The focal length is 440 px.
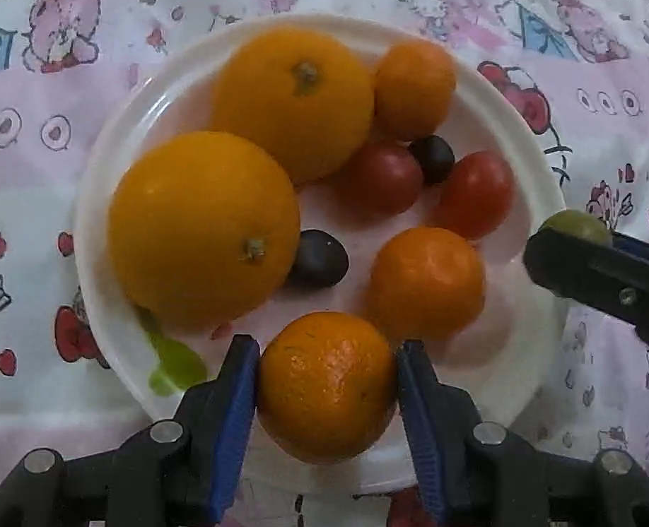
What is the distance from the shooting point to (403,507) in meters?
0.16

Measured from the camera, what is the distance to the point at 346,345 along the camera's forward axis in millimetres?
111

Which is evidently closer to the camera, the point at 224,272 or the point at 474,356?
the point at 224,272

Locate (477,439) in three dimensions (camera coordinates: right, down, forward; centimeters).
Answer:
(3.0, 3.5, 7.6)

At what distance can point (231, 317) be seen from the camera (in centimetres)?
13.7

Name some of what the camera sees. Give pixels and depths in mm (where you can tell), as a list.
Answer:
- white plate [525, 141]: 184 mm
- lime [578, 227]
- mandarin [327, 386]: 105 mm

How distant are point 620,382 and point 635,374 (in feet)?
0.05

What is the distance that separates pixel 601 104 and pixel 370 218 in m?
0.18

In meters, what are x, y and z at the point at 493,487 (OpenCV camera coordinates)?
(0.030, 0.041, 0.067)

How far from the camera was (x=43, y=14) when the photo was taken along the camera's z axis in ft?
0.51

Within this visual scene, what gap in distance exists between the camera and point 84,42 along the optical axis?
161mm

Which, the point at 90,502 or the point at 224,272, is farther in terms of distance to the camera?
the point at 224,272

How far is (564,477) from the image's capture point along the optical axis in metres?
0.07

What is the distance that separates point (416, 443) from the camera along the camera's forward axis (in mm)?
93

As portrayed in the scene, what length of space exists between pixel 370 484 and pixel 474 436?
6.9 cm

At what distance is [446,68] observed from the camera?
0.527ft

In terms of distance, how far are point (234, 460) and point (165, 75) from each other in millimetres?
146

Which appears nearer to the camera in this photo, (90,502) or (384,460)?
(90,502)
